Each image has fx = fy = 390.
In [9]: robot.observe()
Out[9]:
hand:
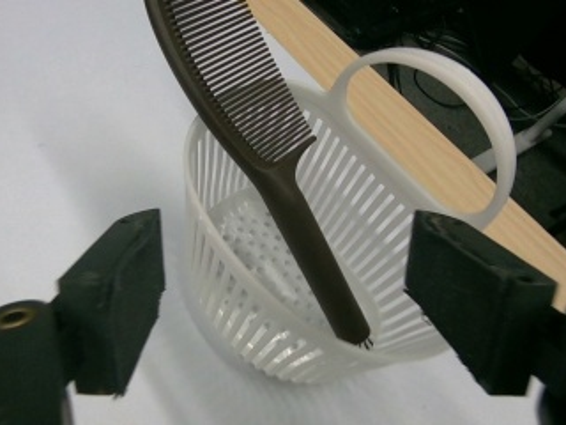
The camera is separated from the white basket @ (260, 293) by 12.6 centimetres.
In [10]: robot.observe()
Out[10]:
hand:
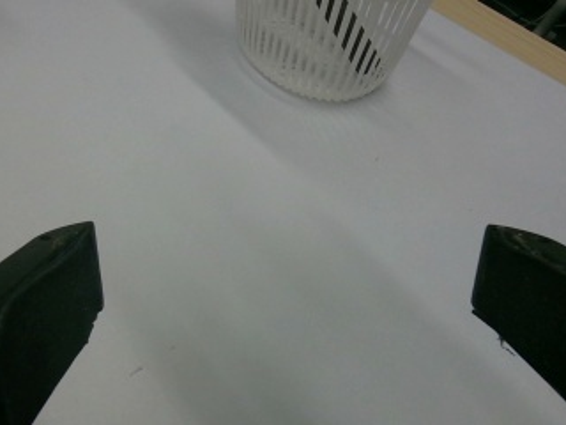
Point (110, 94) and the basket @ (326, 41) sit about 15.0 centimetres from each other.
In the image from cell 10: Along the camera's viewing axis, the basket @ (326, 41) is 23.8 centimetres out.
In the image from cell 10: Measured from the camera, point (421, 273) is 22.3 centimetres away.
